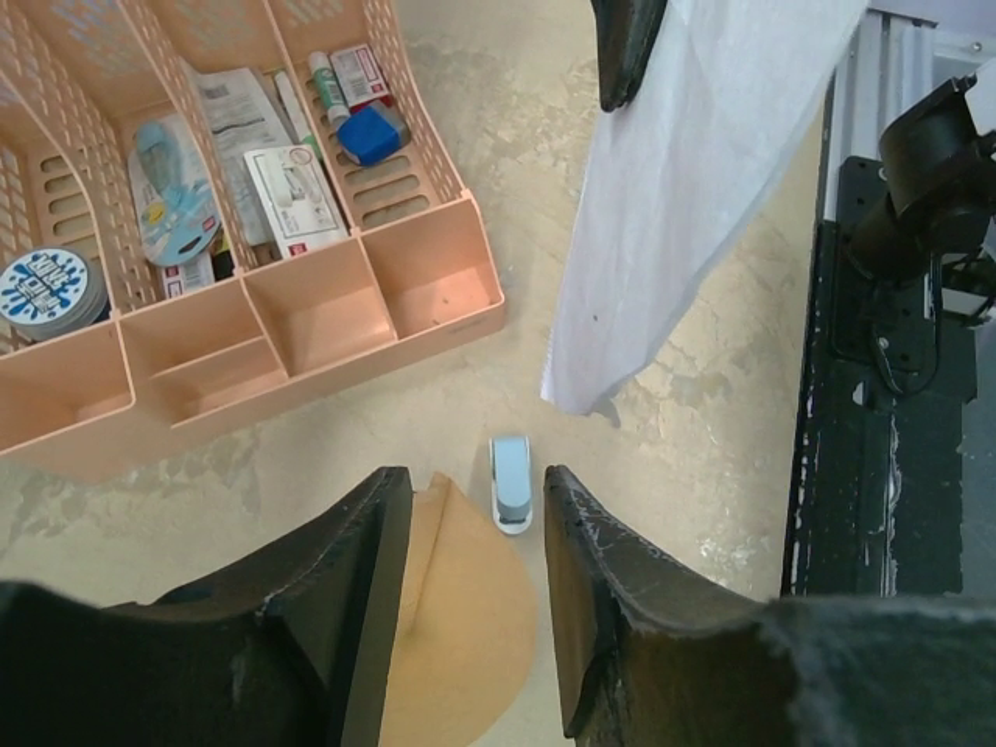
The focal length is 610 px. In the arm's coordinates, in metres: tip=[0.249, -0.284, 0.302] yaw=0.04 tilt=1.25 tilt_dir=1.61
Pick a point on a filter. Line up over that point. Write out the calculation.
Filter: pixel (53, 294)
Where the gripper would land: (488, 548)
Offset right in the picture ≈ -0.293 m
Offset up in the picture ≈ 0.177 m
Picture right, in the arm's axes = (cos(yaw), sin(yaw)) = (cos(0.04), sin(0.04)) = (0.999, 0.040)
Picture up, in the arm's axes = (-sin(yaw), cos(yaw)) = (-0.040, 0.999)
Move = offset right × picture right + offset up × picture up = -0.293 × (0.999, 0.040) + 0.177 × (-0.040, 0.999) = (-0.300, 0.165) m
Target = tip + move = (0.249, -0.284) + (-0.300, 0.165) = (-0.051, -0.119) m
Length of the move = √((-0.300)² + 0.165²) = 0.342 m
Lined up before moving (within 0.02 m)? 0.342 ≥ 0.02, so no
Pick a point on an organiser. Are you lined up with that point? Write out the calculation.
Organiser: pixel (316, 330)
Where the gripper would land: (488, 548)
Offset right in the picture ≈ -0.132 m
Offset up in the picture ≈ 0.176 m
Picture right, in the arm's axes = (cos(yaw), sin(yaw)) = (cos(0.04), sin(0.04)) = (0.999, 0.040)
Picture up, in the arm's axes = (-sin(yaw), cos(yaw)) = (-0.040, 0.999)
Move = offset right × picture right + offset up × picture up = -0.132 × (0.999, 0.040) + 0.176 × (-0.040, 0.999) = (-0.139, 0.171) m
Target = tip + move = (0.249, -0.284) + (-0.139, 0.171) = (0.110, -0.113) m
Length of the move = √((-0.139)² + 0.171²) = 0.220 m
Lined up (within 0.02 m)? 0.220 ≥ 0.02, so no
